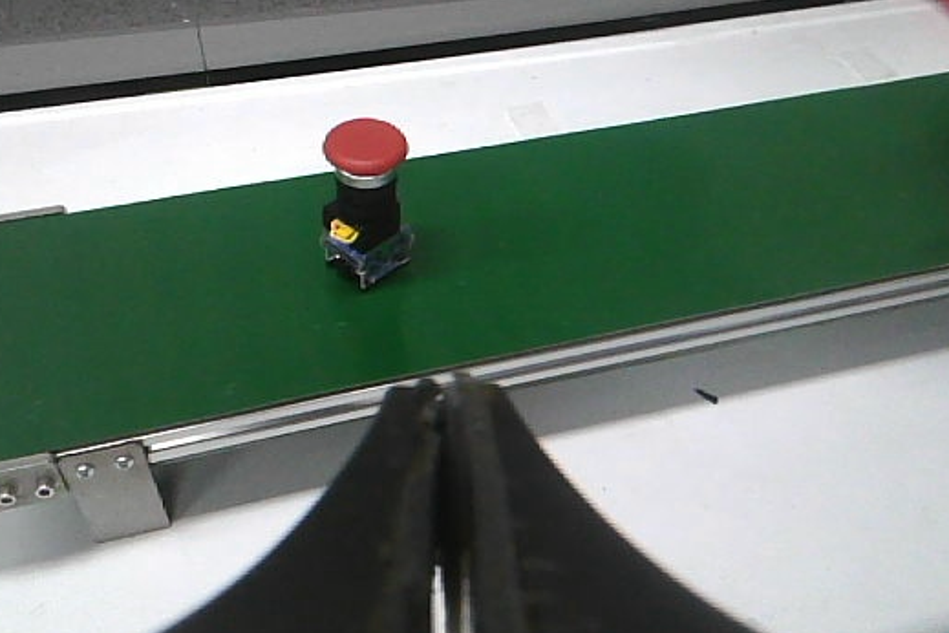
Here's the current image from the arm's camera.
open gripper how much for the red button at (364,149)? A rough figure will do. -> About 4 cm.
Give me the depth of the red button at (364,149). A rough figure will do. -> About 39 cm.
